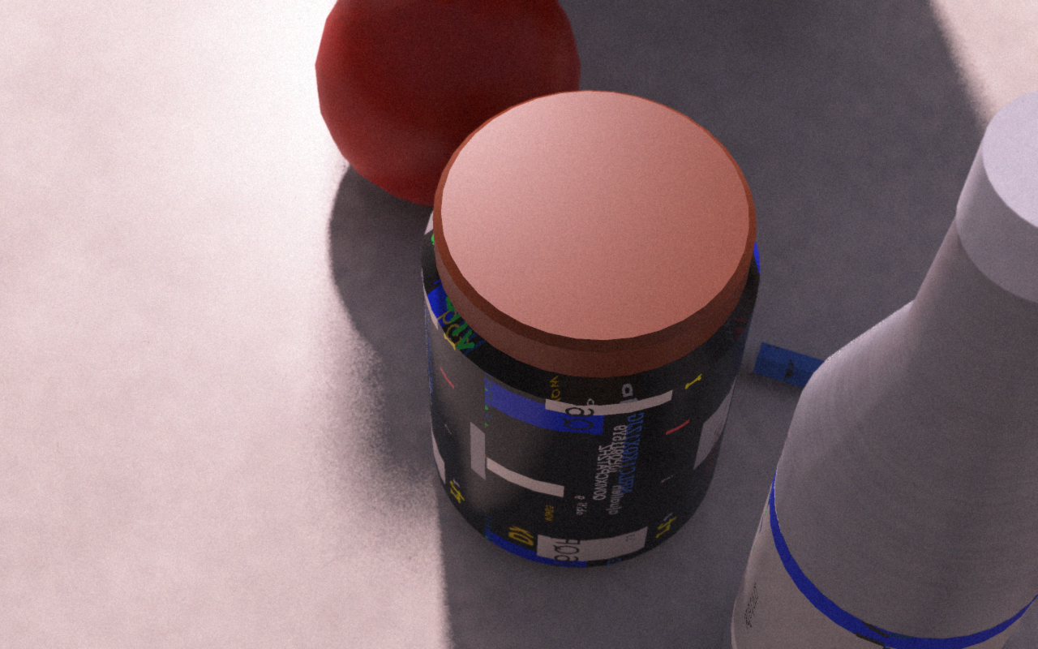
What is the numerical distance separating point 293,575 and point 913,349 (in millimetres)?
226

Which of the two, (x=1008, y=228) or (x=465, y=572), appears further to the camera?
(x=465, y=572)

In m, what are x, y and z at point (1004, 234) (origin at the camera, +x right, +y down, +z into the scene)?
(0.074, -0.014, 0.254)

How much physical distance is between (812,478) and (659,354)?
64mm

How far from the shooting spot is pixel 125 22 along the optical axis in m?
0.57

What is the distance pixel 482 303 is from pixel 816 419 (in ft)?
0.29

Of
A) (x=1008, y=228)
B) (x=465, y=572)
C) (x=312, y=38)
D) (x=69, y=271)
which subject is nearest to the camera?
(x=1008, y=228)

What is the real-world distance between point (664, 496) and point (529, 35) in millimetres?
142

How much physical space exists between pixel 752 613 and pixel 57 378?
8.97 inches

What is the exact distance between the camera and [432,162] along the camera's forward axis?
0.49 meters

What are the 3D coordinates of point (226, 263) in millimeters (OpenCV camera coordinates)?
(-91, -19, 522)

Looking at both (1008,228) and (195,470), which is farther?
(195,470)

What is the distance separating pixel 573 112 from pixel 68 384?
18.7 cm

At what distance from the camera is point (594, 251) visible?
38.4cm

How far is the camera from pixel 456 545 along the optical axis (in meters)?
0.47

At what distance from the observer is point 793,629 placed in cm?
36.3

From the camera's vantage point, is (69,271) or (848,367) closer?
(848,367)

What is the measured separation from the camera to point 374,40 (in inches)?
18.94

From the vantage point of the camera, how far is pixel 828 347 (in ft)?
1.67

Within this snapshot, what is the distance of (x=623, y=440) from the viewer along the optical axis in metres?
0.40

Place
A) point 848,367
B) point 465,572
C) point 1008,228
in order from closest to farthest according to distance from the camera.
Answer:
point 1008,228 → point 848,367 → point 465,572

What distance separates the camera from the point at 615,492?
0.42 m

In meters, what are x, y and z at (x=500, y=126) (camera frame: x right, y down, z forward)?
(-0.004, -0.048, 0.404)
